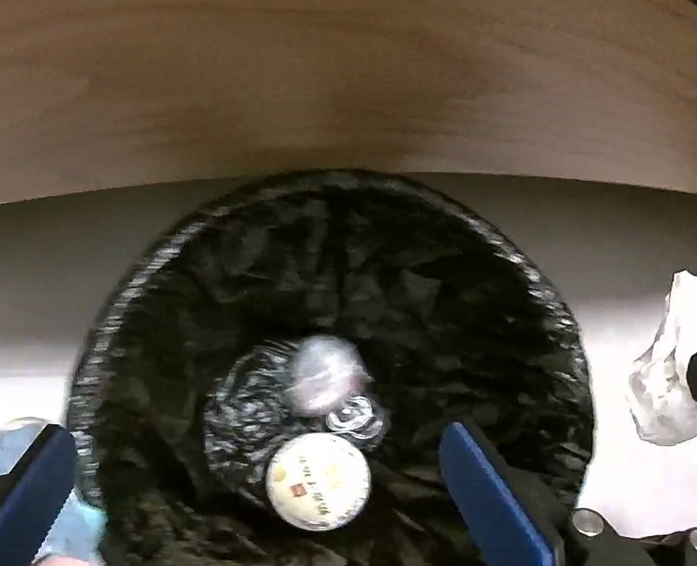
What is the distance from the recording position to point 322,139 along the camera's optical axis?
0.22 m

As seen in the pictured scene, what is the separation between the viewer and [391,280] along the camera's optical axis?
0.33 metres

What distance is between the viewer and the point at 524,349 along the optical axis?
0.27 meters

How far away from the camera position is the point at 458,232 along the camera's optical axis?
0.891ft

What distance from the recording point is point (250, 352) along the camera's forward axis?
45.3cm

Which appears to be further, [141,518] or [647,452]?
[647,452]

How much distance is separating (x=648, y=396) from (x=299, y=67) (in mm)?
649

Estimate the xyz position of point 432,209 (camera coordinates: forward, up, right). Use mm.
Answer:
(264, 42, 48)

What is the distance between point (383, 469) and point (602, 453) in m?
0.34

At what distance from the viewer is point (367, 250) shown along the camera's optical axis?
12.19 inches

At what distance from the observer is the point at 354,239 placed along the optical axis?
0.30m

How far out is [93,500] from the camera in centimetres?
17.7

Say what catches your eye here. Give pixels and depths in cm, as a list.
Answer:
- round white lid [318, 482]: 37.8 cm
- black bag [552, 337]: 25.5 cm
- wooden bed side board [246, 54]: 15.7 cm

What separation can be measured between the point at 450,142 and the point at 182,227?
14.6 centimetres

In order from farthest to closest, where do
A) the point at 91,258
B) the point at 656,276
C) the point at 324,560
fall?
the point at 656,276 → the point at 91,258 → the point at 324,560

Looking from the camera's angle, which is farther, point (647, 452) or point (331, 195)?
point (647, 452)

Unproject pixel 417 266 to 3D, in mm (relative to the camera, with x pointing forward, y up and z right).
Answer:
(311, 11, 46)

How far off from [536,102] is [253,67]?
0.14m
